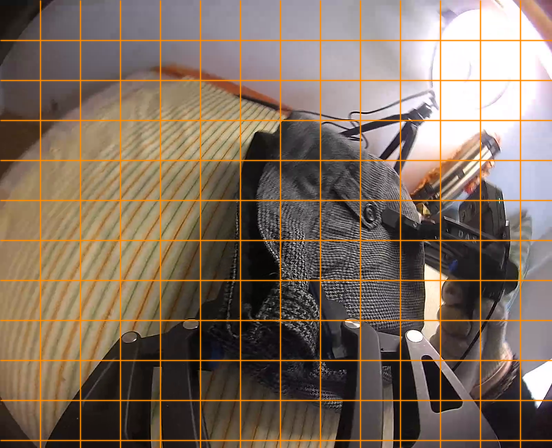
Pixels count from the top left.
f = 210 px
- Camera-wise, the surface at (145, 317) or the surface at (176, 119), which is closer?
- The surface at (145, 317), it seems.
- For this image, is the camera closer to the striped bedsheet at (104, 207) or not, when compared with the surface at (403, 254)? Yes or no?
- yes
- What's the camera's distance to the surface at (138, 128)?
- Approximately 16.1cm.
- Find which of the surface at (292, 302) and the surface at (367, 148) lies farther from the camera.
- The farther one is the surface at (367, 148).
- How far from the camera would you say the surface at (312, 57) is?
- 29.4cm, roughly.
